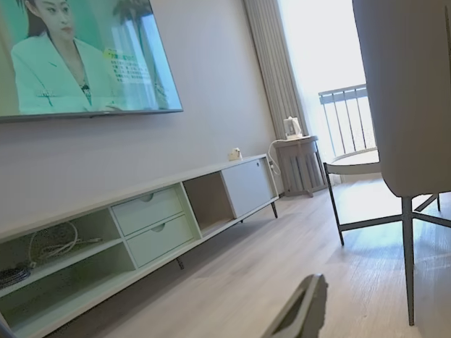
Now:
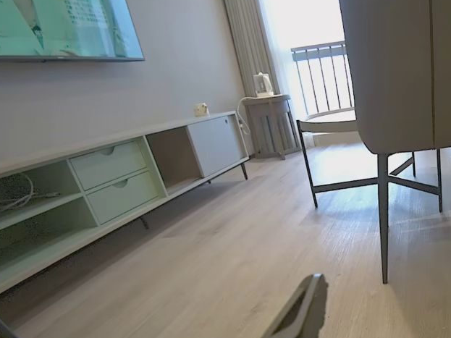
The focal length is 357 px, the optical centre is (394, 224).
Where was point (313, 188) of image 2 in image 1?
[340, 226]
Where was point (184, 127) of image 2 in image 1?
[219, 172]
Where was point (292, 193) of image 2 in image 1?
[319, 231]
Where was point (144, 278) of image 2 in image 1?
[177, 320]
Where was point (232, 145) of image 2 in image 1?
[263, 186]
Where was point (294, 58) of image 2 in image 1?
[322, 101]
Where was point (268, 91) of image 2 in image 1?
[297, 133]
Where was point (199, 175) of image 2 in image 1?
[232, 216]
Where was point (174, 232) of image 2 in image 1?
[206, 273]
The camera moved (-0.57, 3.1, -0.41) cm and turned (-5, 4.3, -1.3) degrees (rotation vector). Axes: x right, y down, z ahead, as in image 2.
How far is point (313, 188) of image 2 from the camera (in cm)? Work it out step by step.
Same point in image 1: (340, 226)
Lens distortion: small
With the camera's turn undone = (340, 226) rotated by (5, -4.3, 1.3) degrees = (312, 193)
Shift in y = 193 - 188 = 5 px, too small to triangulate
Depth ≈ 190.3 cm
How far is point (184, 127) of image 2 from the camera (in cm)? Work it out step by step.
Same point in image 1: (219, 172)
Lens distortion: small
With the camera's turn undone = (219, 172) rotated by (5, -4.3, 1.3) degrees = (183, 132)
Shift in y = 132 - 127 = 5 px, too small to triangulate
Depth ≈ 205.8 cm
